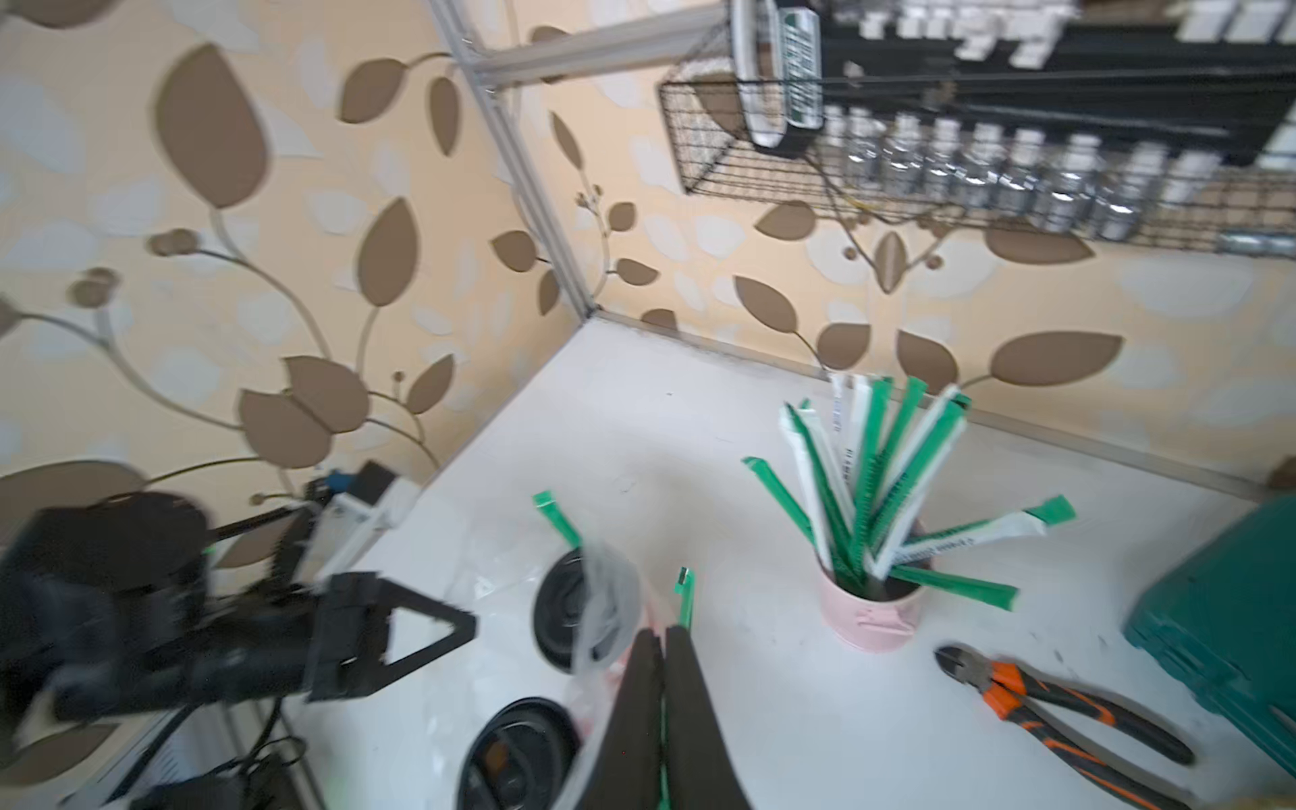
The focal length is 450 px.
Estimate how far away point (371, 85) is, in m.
0.603
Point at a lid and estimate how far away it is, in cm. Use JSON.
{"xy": [524, 746], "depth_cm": 29.4}
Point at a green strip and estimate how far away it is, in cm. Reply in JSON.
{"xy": [996, 595], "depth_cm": 30.3}
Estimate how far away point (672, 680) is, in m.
0.079
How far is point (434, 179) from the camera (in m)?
0.695
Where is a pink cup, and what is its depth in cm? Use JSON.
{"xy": [875, 626], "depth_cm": 38.2}
